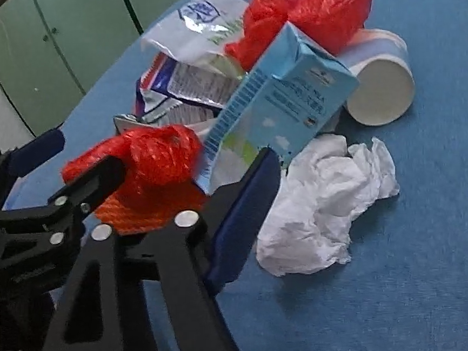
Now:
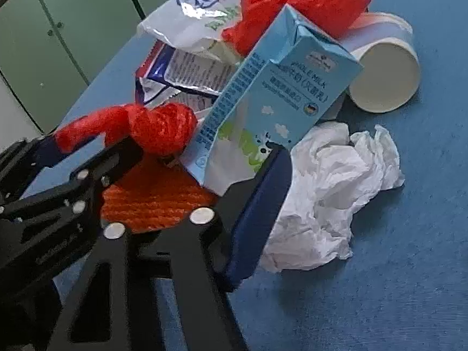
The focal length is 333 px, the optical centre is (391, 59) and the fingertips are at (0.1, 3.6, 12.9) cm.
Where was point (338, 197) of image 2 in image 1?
[337, 205]
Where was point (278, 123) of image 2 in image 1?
[279, 135]
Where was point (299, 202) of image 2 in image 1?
[300, 210]
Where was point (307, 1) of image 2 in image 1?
[307, 18]
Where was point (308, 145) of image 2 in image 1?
[308, 156]
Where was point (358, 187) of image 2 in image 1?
[356, 195]
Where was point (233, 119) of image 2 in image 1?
[236, 131]
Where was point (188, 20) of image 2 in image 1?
[191, 34]
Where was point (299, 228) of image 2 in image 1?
[302, 234]
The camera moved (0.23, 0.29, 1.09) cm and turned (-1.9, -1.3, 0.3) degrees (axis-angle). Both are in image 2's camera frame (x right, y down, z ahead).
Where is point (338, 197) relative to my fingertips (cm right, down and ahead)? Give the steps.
Match in image 1: (337, 205)
Lens distortion: too large to triangulate
Depth by eye ≈ 15.2 cm
Right of the camera ≈ -2.6 cm
Down from the camera ≈ 6.7 cm
From the fingertips = (right, down, depth) − fingertips = (-2.6, 6.7, 15.2) − (0.1, 3.6, 12.9) = (-2.7, 3.1, 2.3) cm
Between the fingers? no
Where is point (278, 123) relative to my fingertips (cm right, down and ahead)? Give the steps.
Match in image 1: (279, 135)
Lens distortion: small
Without the rotation = (279, 135) rotated by (1.9, 1.3, -0.3) degrees = (288, 124)
Shift in x = 288 − 278 = 10 px
Pixels from centre = 288 − 391 = -103 px
Depth = (focal length × move right − pixels from centre × move ahead) ÷ shift = (333 × 0.23 − (-103) × 1.09) ÷ 10 = (76.59 − (-112.27)) ÷ 10 = 188.86 ÷ 10 = 18.9 cm
Right of the camera ≈ -6.8 cm
Down from the camera ≈ 3.8 cm
From the fingertips = (right, down, depth) − fingertips = (-6.8, 3.8, 18.9) − (0.1, 3.6, 12.9) = (-6.9, 0.2, 6.0) cm
Between the fingers? no
